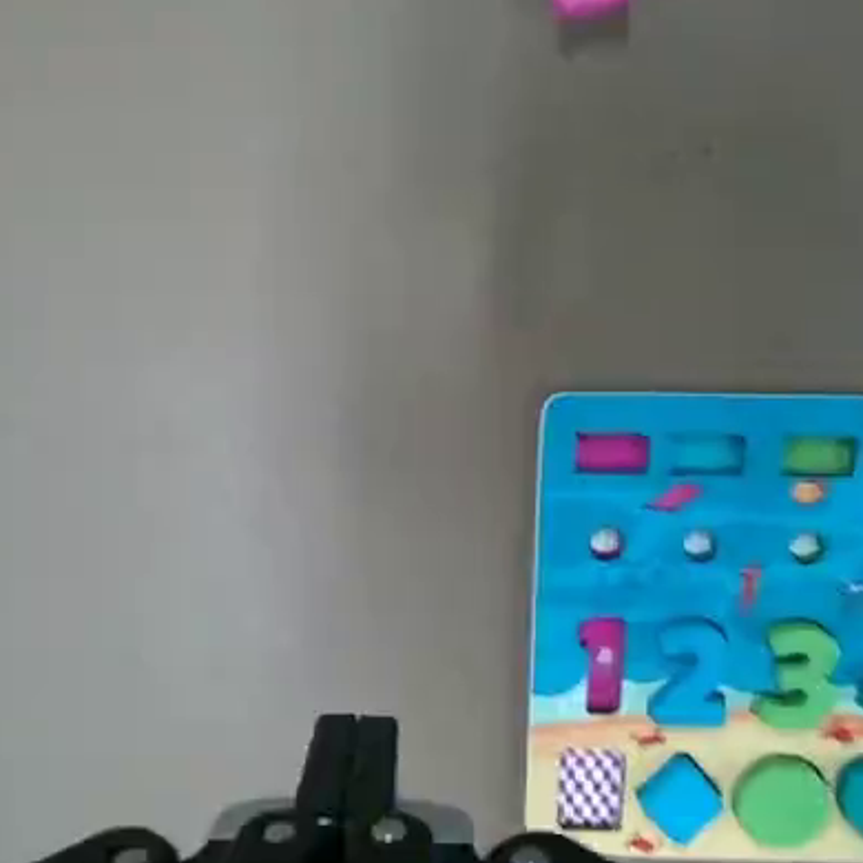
To grasp the green circle, the gripper must open about 3.6cm.
Measured across, the blue diamond comes to 2.8cm.
The camera sees the early education toy board at a depth of 30.7cm.
